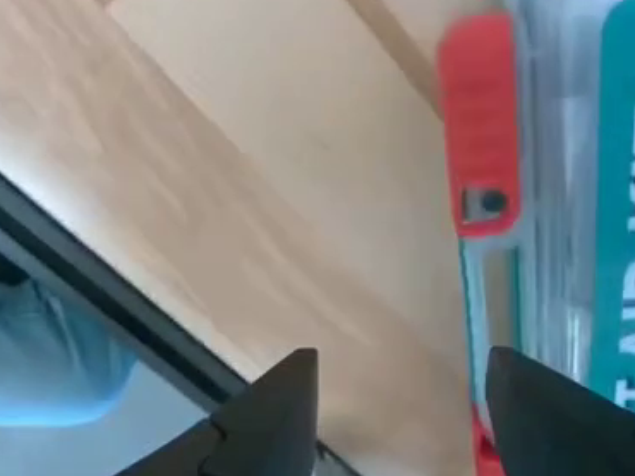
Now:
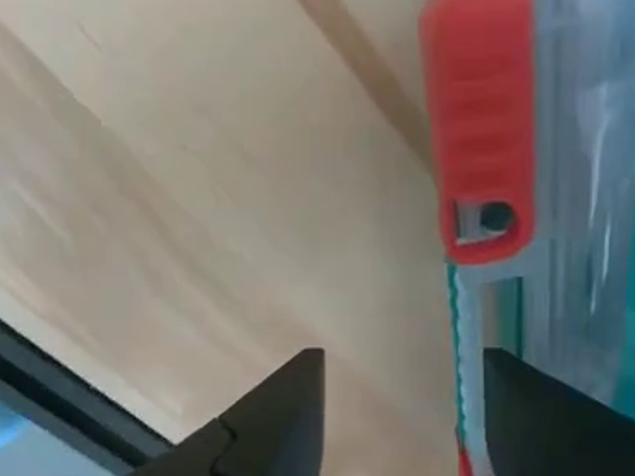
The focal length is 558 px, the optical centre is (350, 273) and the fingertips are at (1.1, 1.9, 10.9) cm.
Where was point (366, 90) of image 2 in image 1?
[415, 88]
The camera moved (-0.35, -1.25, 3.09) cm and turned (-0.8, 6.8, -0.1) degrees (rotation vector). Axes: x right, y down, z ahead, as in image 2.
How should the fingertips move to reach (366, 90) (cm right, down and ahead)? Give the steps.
Same point in image 1: (415, 88)
Lens distortion: small
Corrected for the turn = (415, 88) rotated by (0.8, -6.8, 0.1) degrees = (349, 81)
Shift in x = 349 - 366 = -17 px
Pixels from centre = 349 - 350 = -1 px
Depth = (focal length * move right - pixels from centre * move ahead) / shift = (558 * (-0.35) - (-1) * 3.09) / (-17) = (-195.3 - (-3.09)) / (-17) = -192.21 / (-17) = 11.3 cm
Right of the camera = (x - centre x) * depth / focal length = (366 - 350) * 11.3 / 558 = 0.3 cm
Down from the camera = (y - centre y) * depth / focal length = (90 - 273) * 11.3 / 558 = -3.7 cm
Offset = (right, down, depth) - fingertips = (0.3, -3.7, 11.3) - (1.1, 1.9, 10.9) = (-0.8, -5.6, 0.4) cm
Between the fingers? no
